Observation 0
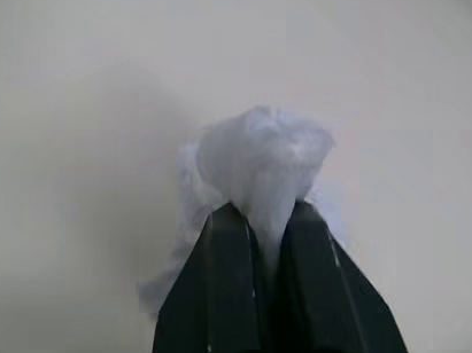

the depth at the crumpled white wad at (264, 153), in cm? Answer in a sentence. I'd estimate 8.1cm.
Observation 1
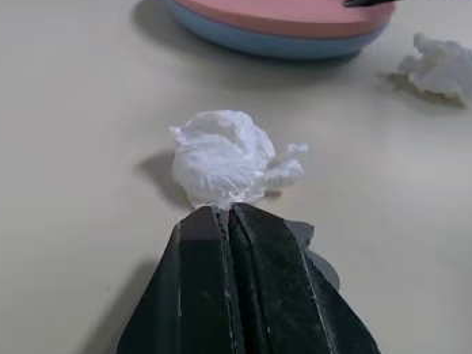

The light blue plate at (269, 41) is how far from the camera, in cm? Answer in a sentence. It's about 38.8cm away.
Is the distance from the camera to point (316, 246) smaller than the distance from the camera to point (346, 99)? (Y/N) Y
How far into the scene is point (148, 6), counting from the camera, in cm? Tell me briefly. Close to 46.5cm.
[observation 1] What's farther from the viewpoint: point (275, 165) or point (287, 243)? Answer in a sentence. The more distant is point (275, 165).
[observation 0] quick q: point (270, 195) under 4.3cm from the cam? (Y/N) N
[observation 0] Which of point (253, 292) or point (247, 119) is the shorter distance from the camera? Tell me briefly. Closer: point (253, 292)
